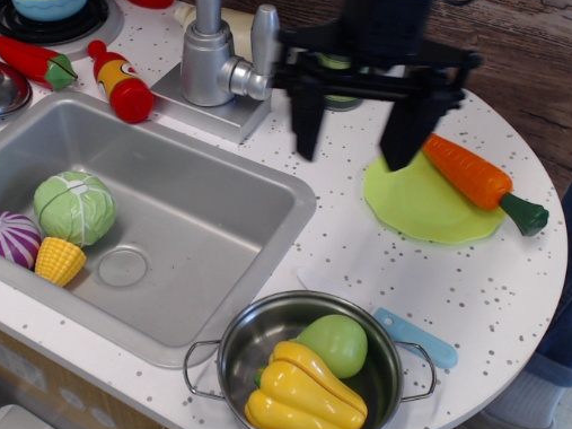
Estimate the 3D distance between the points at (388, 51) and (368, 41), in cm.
1.2
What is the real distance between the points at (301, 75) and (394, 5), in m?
0.053
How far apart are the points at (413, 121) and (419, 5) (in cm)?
6.0
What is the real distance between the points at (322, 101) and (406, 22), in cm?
5.3
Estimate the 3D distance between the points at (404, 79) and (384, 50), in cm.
3.1
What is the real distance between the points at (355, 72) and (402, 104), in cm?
3.5
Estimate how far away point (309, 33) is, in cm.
33.0
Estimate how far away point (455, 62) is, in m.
0.333
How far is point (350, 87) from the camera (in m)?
0.343
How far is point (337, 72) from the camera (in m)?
0.343
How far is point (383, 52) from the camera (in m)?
0.325
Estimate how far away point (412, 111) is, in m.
0.348
